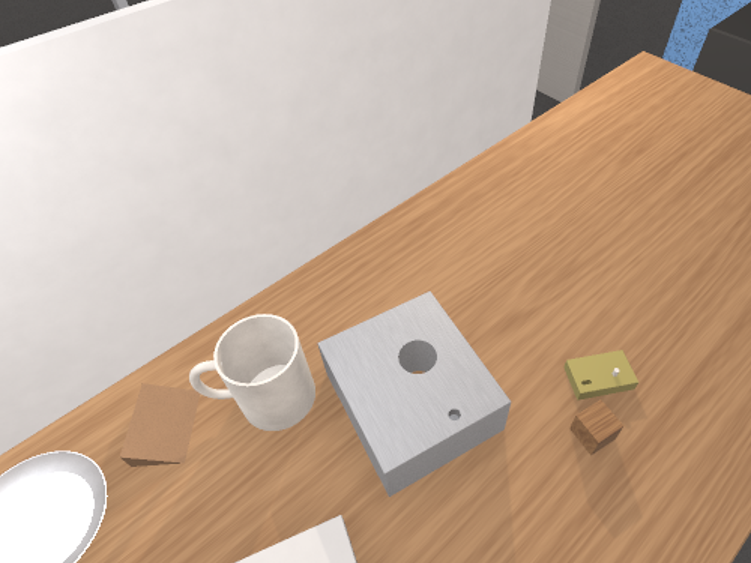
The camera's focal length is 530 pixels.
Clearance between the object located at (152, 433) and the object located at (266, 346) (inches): 1.4 inches
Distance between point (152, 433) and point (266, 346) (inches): 5.7 inches
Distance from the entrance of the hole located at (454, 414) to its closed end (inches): 0.5 inches
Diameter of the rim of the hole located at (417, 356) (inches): 1.6 inches
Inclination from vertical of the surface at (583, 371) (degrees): 90 degrees
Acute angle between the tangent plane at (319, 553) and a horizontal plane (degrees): 0 degrees
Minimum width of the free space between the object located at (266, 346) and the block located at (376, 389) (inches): 0.7 inches
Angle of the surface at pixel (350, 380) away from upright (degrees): 90 degrees
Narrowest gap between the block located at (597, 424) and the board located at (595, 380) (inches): 0.7 inches
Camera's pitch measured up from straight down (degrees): 39 degrees
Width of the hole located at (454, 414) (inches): 0.5 inches
